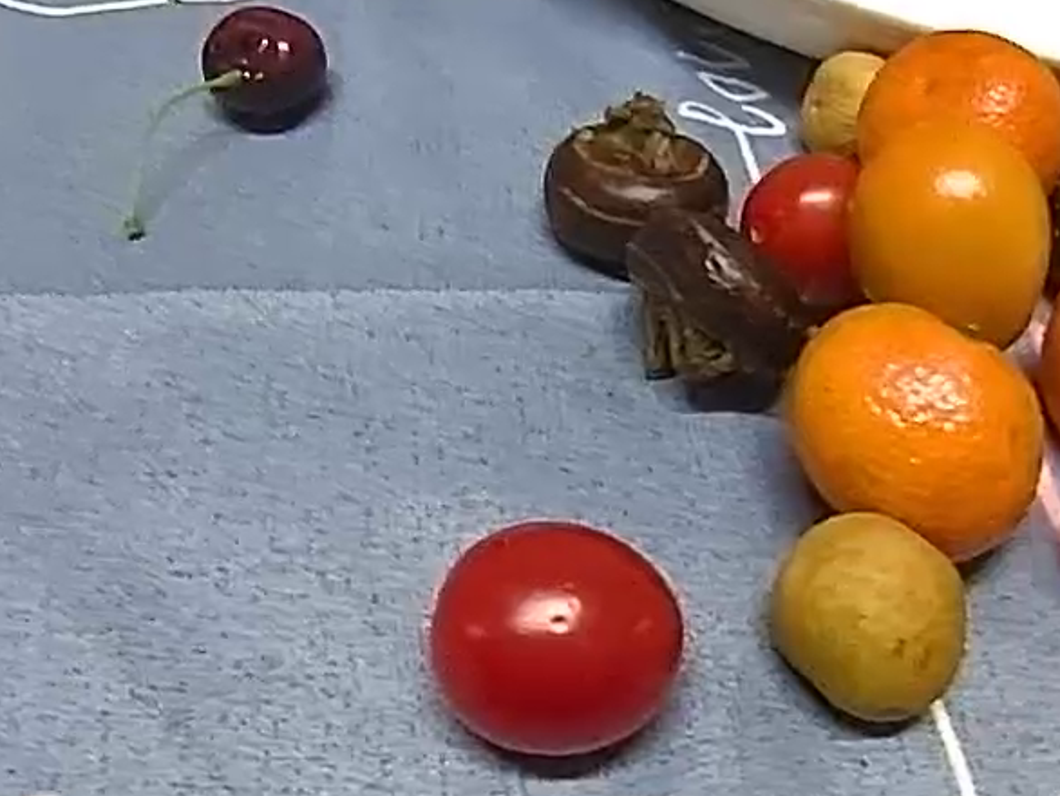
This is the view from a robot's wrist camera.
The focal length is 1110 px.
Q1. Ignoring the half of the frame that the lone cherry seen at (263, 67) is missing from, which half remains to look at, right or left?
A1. left

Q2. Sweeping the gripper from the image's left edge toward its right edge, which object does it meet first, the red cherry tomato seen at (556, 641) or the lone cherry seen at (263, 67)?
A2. the lone cherry

